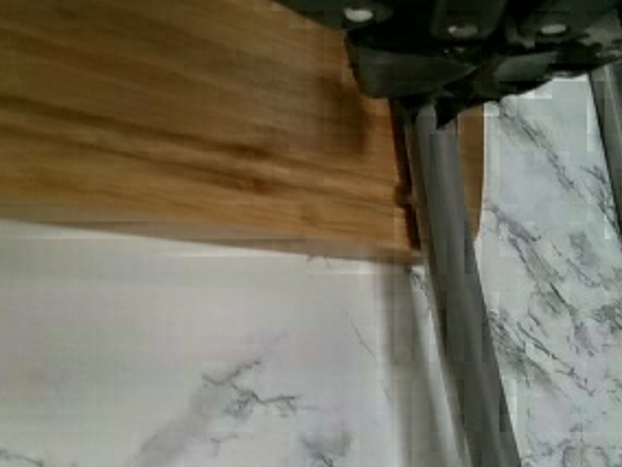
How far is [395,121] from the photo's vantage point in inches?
9.16

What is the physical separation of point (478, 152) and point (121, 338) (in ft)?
0.492

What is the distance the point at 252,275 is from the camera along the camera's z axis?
208 mm

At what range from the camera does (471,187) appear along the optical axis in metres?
0.249

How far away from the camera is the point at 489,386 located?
0.667 feet

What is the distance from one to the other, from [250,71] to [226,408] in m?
0.098

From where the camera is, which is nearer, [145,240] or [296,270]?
[145,240]

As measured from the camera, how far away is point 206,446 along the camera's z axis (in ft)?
0.613

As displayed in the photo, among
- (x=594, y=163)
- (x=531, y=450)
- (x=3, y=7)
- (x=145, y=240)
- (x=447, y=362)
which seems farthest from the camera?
(x=594, y=163)

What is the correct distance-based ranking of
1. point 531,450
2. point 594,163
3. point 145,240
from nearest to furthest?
1. point 145,240
2. point 531,450
3. point 594,163

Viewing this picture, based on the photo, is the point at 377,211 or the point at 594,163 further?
the point at 594,163

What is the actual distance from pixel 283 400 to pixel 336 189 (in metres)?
0.066

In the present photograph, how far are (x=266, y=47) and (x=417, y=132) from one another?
0.056 m

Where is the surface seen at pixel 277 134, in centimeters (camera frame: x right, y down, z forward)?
(-1.0, -2.9, 20.1)

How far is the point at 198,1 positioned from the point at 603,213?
0.795 feet

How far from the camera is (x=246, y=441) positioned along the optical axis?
194mm

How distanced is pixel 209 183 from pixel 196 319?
0.040m

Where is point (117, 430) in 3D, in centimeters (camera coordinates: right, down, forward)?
(-4.9, 5.0, 17.3)

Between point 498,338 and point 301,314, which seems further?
point 498,338

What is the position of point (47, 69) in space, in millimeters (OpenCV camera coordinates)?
(-63, -39, 162)

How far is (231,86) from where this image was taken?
0.636 ft

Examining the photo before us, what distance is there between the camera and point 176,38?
0.186 m

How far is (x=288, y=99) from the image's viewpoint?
0.676ft
